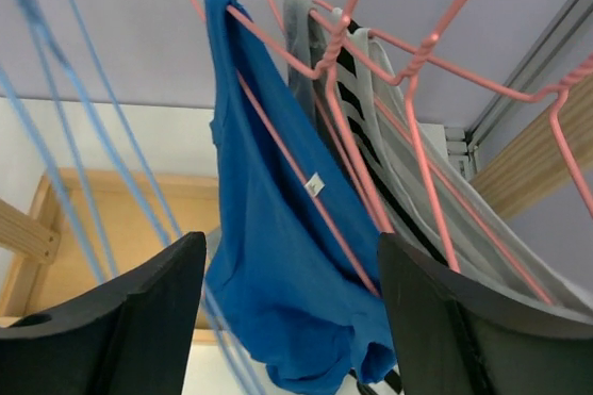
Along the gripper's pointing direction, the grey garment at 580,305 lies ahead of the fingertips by two centimetres.
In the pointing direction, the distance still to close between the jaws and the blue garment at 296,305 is fourteen centimetres.
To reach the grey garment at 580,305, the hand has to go right.
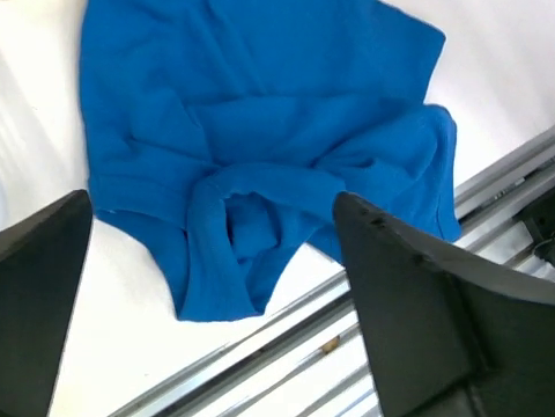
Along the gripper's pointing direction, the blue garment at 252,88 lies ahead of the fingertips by nineteen centimetres.
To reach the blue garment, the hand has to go right.
